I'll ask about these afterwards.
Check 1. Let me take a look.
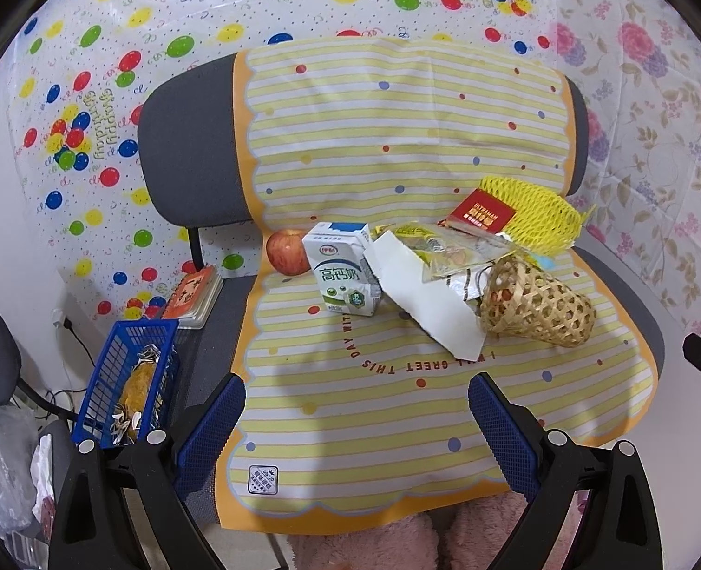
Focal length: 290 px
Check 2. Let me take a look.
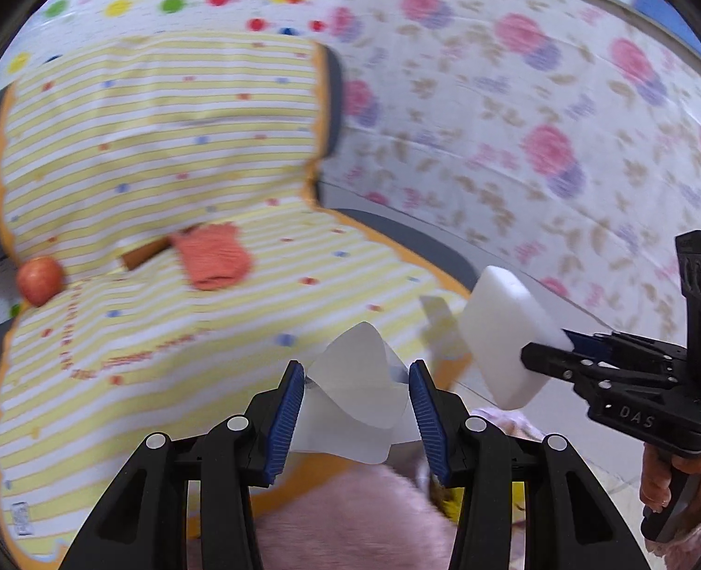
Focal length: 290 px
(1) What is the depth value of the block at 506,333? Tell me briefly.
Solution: Depth: 7.2 in.
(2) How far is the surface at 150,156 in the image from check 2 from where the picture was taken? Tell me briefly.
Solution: Estimated at 11.8 in.
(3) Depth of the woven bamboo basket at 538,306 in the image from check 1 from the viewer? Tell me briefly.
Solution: Depth: 9.7 in.
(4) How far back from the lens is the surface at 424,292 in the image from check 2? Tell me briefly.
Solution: The depth is 13.0 in.
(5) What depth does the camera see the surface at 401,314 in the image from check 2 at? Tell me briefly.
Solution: The camera is 11.6 in from the surface at 401,314 in the image from check 2.
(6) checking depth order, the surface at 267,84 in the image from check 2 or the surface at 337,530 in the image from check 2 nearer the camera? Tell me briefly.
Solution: I'd say the surface at 337,530 in the image from check 2.
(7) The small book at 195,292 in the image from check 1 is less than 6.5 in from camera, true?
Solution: No.
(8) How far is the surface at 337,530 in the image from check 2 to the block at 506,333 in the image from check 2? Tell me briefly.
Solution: They're about 7.2 in apart.
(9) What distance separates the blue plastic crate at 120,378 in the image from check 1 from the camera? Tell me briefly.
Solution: Estimated at 10.2 in.
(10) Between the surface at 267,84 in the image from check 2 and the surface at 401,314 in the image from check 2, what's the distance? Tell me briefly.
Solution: About 16.5 in, straight-line.
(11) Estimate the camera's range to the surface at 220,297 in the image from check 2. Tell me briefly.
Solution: The surface at 220,297 in the image from check 2 sits about 10.6 in away.
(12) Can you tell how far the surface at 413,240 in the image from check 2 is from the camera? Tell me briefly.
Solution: Estimated at 17.3 in.
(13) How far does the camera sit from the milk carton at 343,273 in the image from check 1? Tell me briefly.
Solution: Roughly 12.6 in from the viewpoint.
